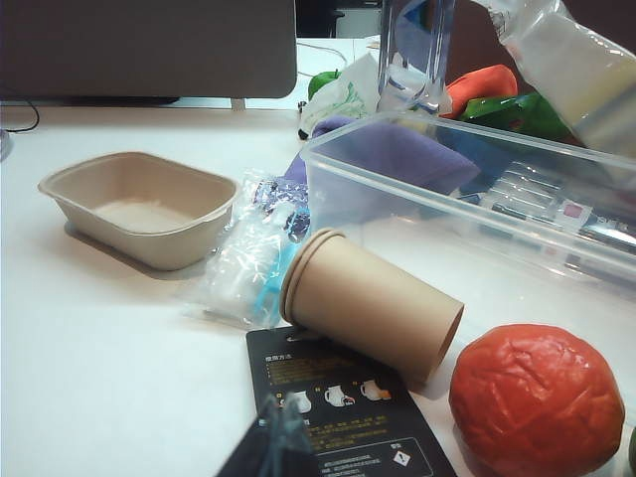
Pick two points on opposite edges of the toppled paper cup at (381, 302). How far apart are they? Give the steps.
Actual span ≈ 5.9 cm
Endpoints: (355, 350), (400, 268)
Apparent span = √((400 - 355)² + (350 - 268)²) = 94 px
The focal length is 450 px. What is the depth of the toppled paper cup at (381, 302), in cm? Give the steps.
Depth = focal length · actual span / apparent span = 450 · 5.9 / 94 = 28.2 cm
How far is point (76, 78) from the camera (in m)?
0.732
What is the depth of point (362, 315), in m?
0.268
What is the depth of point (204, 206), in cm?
43.5
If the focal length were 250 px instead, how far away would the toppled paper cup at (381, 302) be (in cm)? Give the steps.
Depth = focal length · actual span / apparent span = 250 · 5.9 / 94 = 15.7 cm
